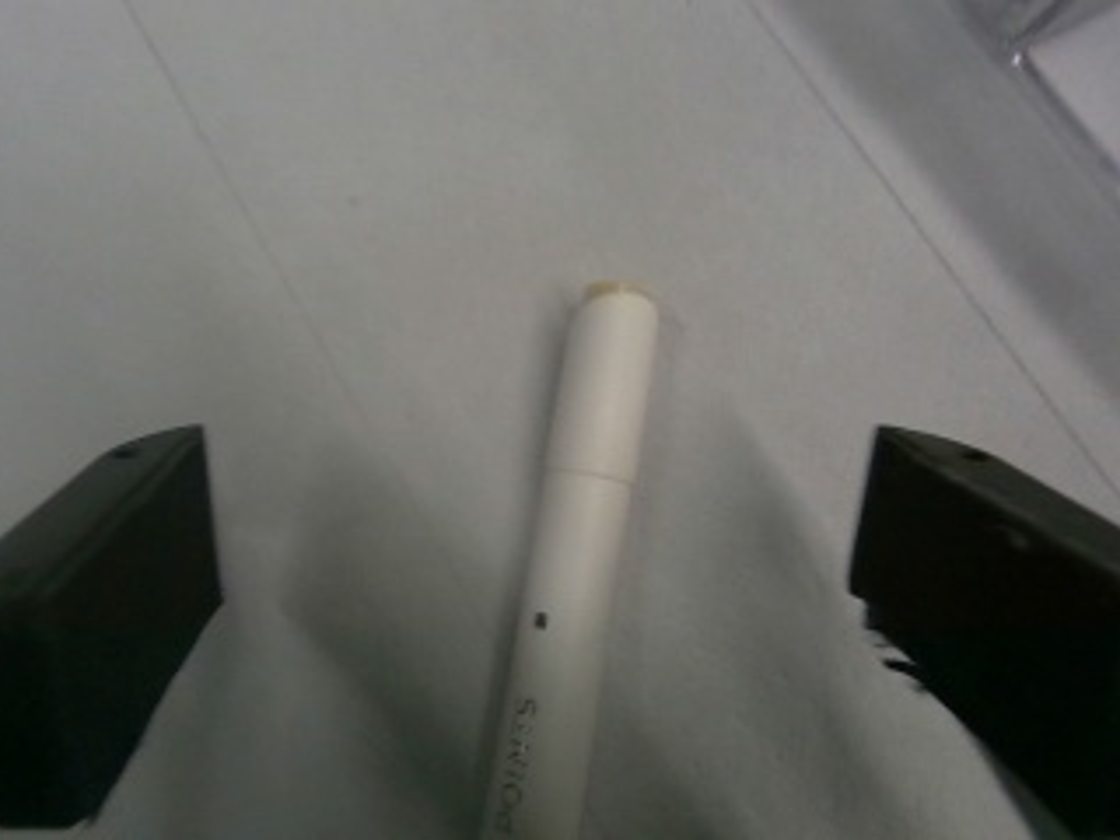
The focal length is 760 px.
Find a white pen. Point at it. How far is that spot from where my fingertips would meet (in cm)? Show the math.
Where the fingertips would meet: at (524, 463), depth: about 11.2 cm
White pen: at (579, 579), depth: about 10.2 cm
Ahead = object depth - fingertip depth = 10.2 - 11.2 = -1.0 cm
Right of the fingertips: about 0.7 cm
Down from the fingertips: about 1.5 cm
Total distance = sqrt(ahead^2 + right^2 + down^2) = sqrt((-1.0)^2 + 0.7^2 + 1.5^2) = 1.9 cm
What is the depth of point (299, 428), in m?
0.118
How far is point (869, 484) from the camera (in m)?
0.088
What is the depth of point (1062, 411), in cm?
11.7
